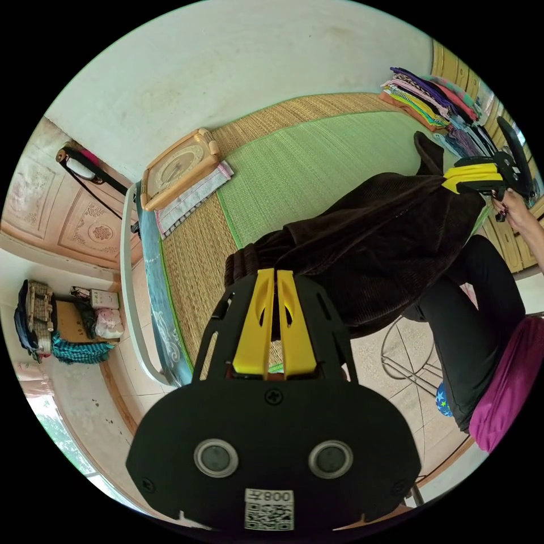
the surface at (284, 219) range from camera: 749 millimeters
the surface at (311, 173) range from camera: 764 millimeters
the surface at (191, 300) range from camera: 767 millimeters
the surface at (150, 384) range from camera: 1788 millimeters
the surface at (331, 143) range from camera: 774 millimeters
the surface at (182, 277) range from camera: 803 millimeters
